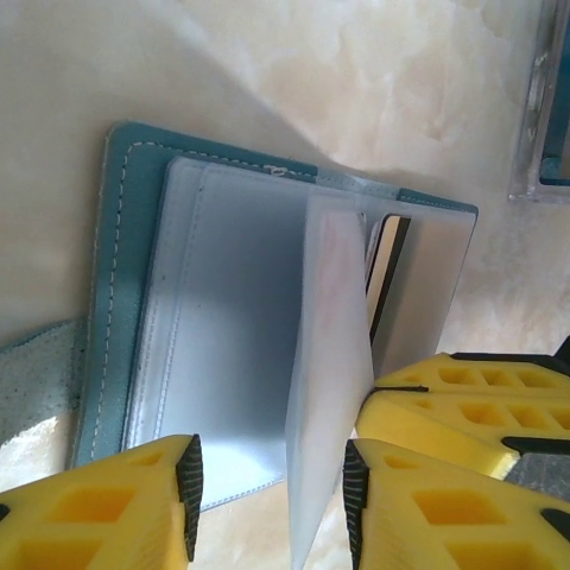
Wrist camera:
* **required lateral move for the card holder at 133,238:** left
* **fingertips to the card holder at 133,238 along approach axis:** 24 mm
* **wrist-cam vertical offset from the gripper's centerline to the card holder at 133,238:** up 38 mm
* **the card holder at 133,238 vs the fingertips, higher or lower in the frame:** higher
